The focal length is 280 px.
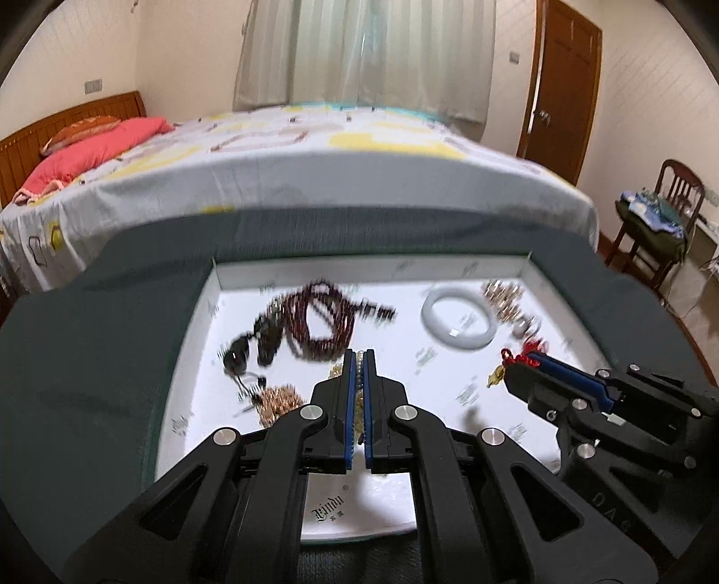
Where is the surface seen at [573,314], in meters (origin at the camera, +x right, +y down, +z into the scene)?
(0.205, 0.023, 0.208)

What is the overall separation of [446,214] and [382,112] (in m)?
1.256

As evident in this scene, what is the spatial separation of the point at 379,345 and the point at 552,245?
400 millimetres

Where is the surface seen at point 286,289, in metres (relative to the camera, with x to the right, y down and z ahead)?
(-0.067, -0.001, 0.248)

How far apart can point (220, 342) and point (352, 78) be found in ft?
5.767

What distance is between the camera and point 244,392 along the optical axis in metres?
0.167

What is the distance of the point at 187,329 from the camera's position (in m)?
0.171

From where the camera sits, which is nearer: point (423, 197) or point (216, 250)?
point (216, 250)

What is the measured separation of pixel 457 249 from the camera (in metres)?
0.262

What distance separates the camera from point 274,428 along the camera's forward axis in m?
0.070

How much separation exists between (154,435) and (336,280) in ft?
0.642

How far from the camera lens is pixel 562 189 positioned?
1.491 ft

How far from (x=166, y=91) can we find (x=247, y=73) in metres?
0.668

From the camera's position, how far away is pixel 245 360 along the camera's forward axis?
181 mm

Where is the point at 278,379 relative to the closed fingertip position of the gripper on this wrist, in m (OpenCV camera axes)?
(-0.056, 0.027, 0.048)

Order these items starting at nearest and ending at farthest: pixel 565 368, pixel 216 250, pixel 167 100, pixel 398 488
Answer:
pixel 565 368
pixel 398 488
pixel 216 250
pixel 167 100

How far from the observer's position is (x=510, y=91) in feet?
4.674

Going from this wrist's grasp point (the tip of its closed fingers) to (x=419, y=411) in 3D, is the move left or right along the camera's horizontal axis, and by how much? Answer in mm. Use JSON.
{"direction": "right", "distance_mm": 19}

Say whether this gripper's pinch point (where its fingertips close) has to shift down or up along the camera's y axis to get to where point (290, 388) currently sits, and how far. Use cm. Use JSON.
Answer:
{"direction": "down", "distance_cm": 2.8}

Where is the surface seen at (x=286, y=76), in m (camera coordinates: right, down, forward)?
(-0.460, -1.344, 1.313)

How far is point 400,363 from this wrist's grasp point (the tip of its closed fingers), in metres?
0.074

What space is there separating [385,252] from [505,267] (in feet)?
0.459

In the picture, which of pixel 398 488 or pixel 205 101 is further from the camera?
pixel 205 101

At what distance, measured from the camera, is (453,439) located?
0.235 feet

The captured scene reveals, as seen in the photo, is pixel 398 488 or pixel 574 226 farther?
pixel 574 226

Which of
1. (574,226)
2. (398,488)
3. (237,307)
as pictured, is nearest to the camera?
(398,488)

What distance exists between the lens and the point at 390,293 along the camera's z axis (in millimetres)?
254
